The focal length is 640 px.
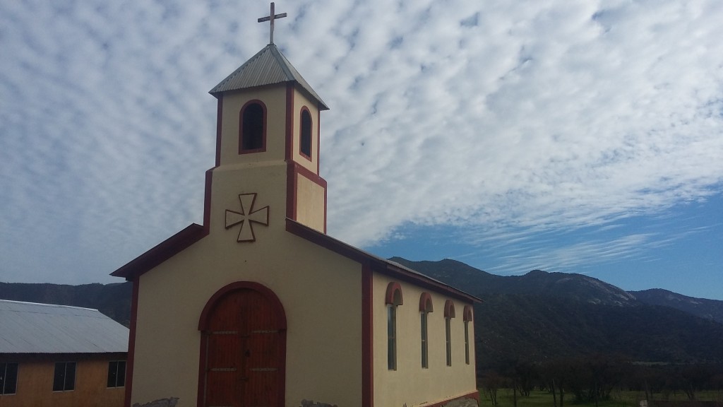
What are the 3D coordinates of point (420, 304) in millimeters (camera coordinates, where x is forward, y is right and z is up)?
(17250, 1580, -2715)

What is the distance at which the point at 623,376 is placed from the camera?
40.9m

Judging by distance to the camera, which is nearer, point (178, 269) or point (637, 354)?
point (178, 269)

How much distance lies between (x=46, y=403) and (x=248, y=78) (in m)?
14.3

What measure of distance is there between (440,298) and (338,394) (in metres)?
6.72

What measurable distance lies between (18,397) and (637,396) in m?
34.1

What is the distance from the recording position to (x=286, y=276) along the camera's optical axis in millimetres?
14555

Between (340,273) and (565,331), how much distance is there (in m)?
65.2

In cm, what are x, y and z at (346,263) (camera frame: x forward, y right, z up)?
(1409, -33, -131)

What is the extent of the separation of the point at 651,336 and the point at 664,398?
1668 inches

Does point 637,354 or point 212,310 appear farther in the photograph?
point 637,354

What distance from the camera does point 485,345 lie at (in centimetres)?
6319

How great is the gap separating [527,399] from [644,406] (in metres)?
11.7

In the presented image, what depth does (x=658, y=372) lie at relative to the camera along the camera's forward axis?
44656 mm

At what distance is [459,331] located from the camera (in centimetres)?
2189

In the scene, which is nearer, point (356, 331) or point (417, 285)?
point (356, 331)

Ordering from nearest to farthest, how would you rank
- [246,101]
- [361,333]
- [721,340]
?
1. [361,333]
2. [246,101]
3. [721,340]

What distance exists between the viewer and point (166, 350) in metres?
15.1

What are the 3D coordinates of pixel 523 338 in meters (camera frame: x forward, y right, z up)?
(67.25, 16.93, -14.05)

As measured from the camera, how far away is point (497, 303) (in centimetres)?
7469

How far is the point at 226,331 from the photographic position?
14.8 meters

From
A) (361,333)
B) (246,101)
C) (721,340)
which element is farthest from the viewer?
(721,340)

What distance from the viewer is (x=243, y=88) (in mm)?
16359
